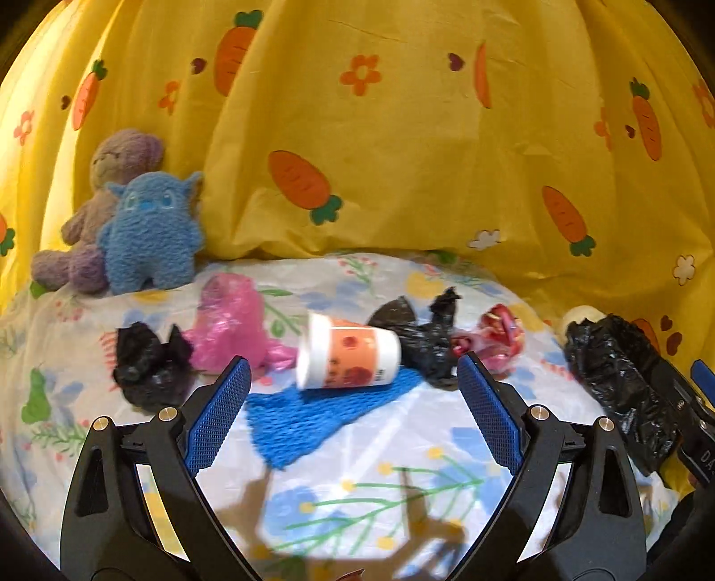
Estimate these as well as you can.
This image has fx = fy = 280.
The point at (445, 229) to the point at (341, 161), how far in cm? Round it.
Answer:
22cm
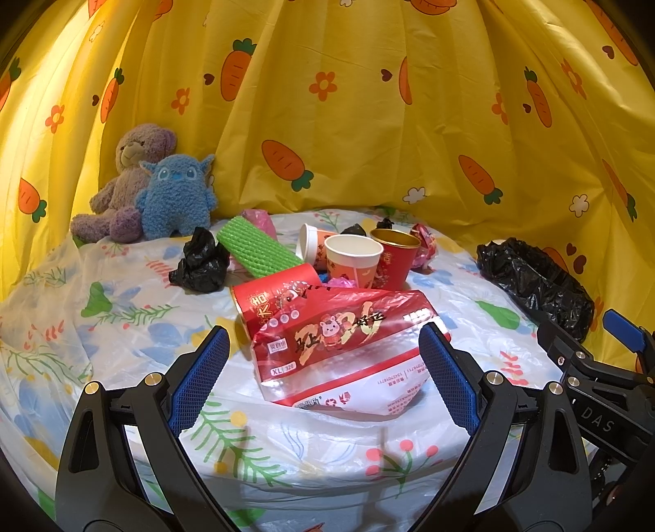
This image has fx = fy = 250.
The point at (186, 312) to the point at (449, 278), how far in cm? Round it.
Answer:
42cm
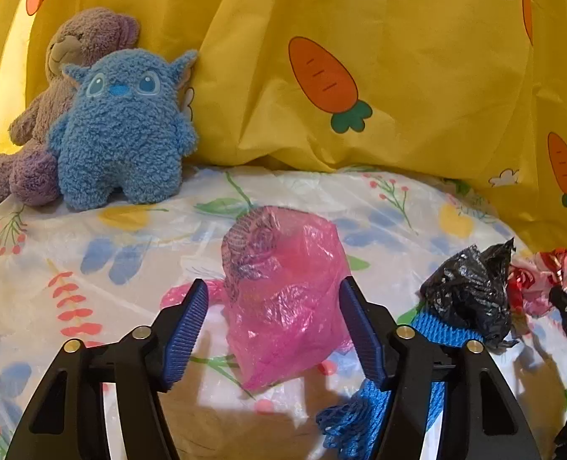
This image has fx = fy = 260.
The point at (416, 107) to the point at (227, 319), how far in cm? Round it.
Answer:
35cm
